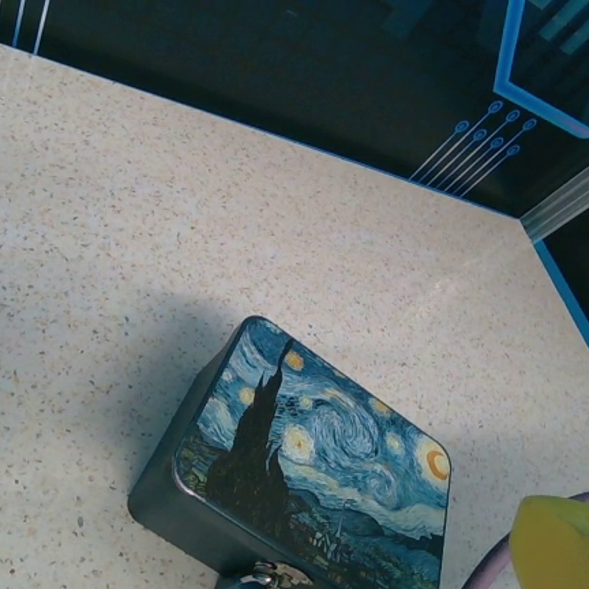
(1) tool tip to the tiny silvery padlock near [255, 588], distance please
[1] 0.112 meters [2] 0.234 meters
Solution: [2]
